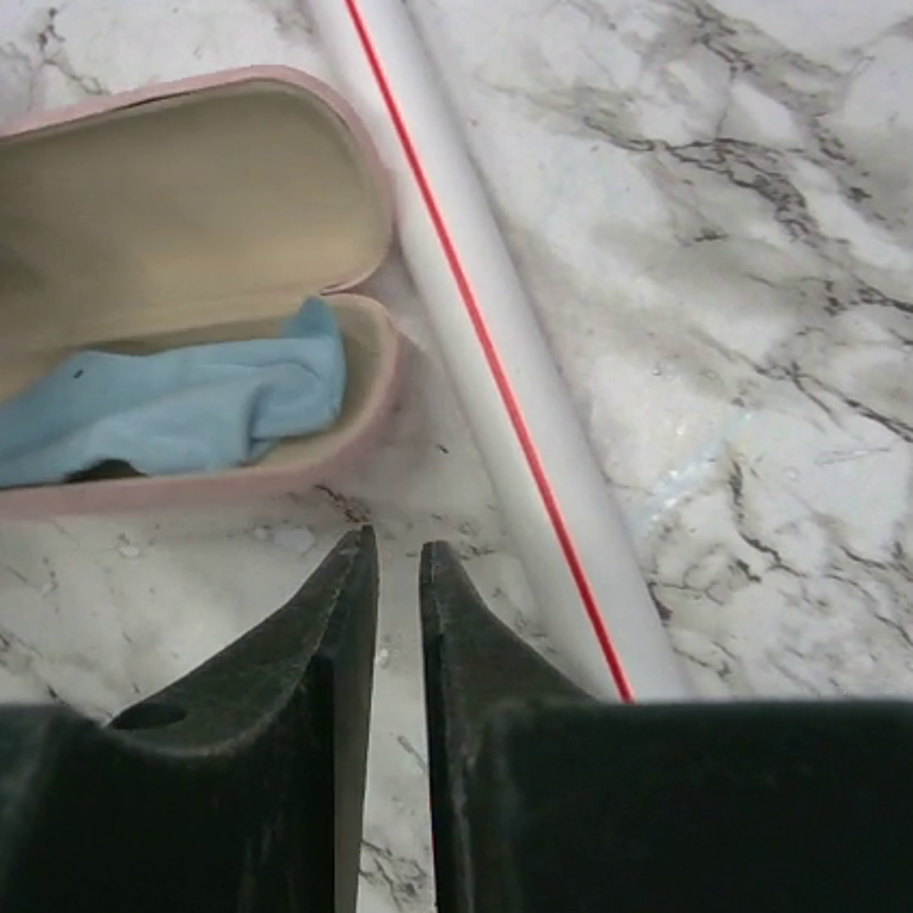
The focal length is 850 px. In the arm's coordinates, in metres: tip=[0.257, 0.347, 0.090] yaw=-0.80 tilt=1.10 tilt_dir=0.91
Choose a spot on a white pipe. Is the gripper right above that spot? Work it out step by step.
White pipe: at (568, 532)
Going straight down, the gripper lands at: (489, 584)
Error right in the image: about 0.025 m
Error up in the image: about 0.010 m
Image right, in the arm's axes = (cos(yaw), sin(yaw)) = (cos(-0.80), sin(-0.80)) = (0.697, -0.717)
Image up, in the arm's axes = (-sin(yaw), cos(yaw)) = (0.717, 0.697)
Move = error right * image right + error up * image up = 0.025 * (0.697, -0.717) + 0.010 * (0.717, 0.697) = (0.025, -0.011) m
Target = tip + move = (0.257, 0.347) + (0.025, -0.011) = (0.282, 0.336) m
Distance to move = sqrt(0.025^2 + (-0.011)^2) = 0.027 m
Lined up (within 0.02 m)? 0.027 >= 0.02, so no
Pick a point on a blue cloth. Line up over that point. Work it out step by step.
Blue cloth: at (210, 406)
Going straight down, the gripper lands at: (489, 584)
Error right in the image: about -0.061 m
Error up in the image: about 0.043 m
Image right, in the arm's axes = (cos(yaw), sin(yaw)) = (cos(-0.80), sin(-0.80)) = (0.697, -0.717)
Image up, in the arm's axes = (-sin(yaw), cos(yaw)) = (0.717, 0.697)
Move = error right * image right + error up * image up = -0.061 * (0.697, -0.717) + 0.043 * (0.717, 0.697) = (-0.012, 0.074) m
Target = tip + move = (0.257, 0.347) + (-0.012, 0.074) = (0.245, 0.421) m
Distance to move = sqrt((-0.012)^2 + 0.074^2) = 0.075 m
Lined up already (within 0.02 m)? 0.075 >= 0.02, so no
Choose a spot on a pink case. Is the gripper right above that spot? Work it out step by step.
Pink case: at (160, 216)
Going straight down, the gripper lands at: (489, 584)
Error right in the image: about -0.077 m
Error up in the image: about 0.096 m
Image right, in the arm's axes = (cos(yaw), sin(yaw)) = (cos(-0.80), sin(-0.80)) = (0.697, -0.717)
Image up, in the arm's axes = (-sin(yaw), cos(yaw)) = (0.717, 0.697)
Move = error right * image right + error up * image up = -0.077 * (0.697, -0.717) + 0.096 * (0.717, 0.697) = (0.015, 0.122) m
Target = tip + move = (0.257, 0.347) + (0.015, 0.122) = (0.272, 0.469) m
Distance to move = sqrt(0.015^2 + 0.122^2) = 0.123 m
Lined up (within 0.02 m)? 0.123 >= 0.02, so no
